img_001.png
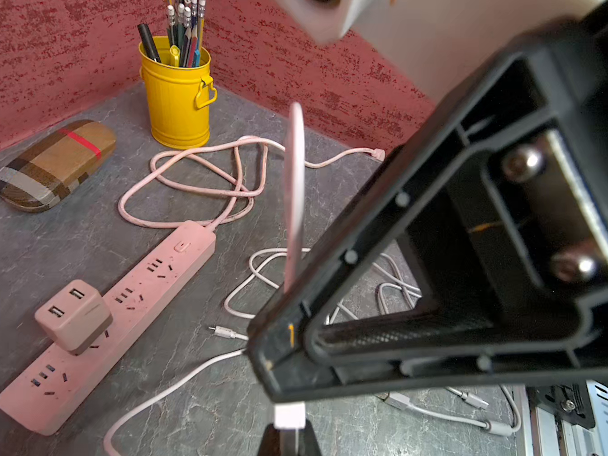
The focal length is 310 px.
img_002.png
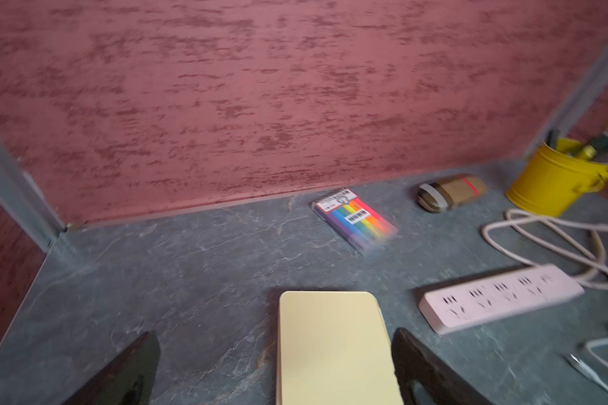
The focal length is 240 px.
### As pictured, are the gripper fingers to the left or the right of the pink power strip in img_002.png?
left

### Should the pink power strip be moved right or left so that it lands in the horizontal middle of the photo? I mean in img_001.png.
right

